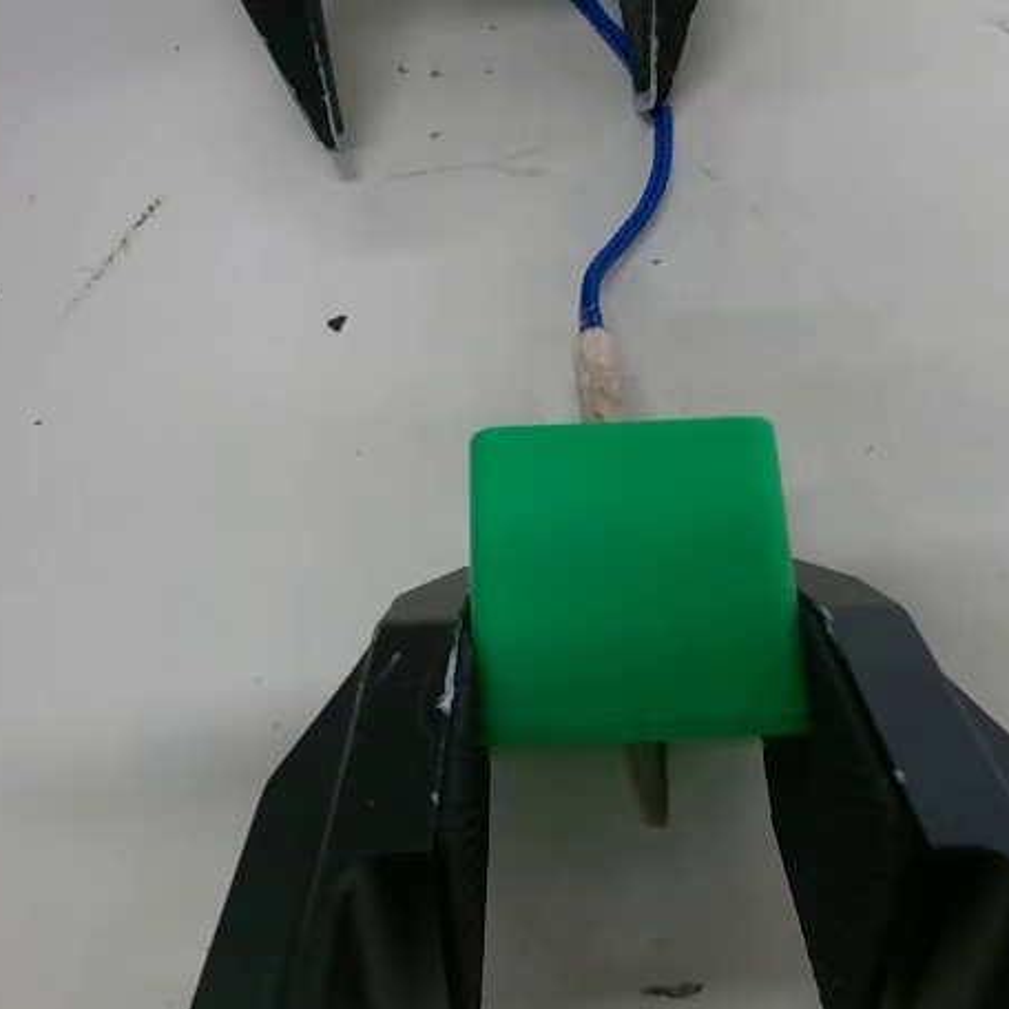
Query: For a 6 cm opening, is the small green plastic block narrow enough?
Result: Yes.
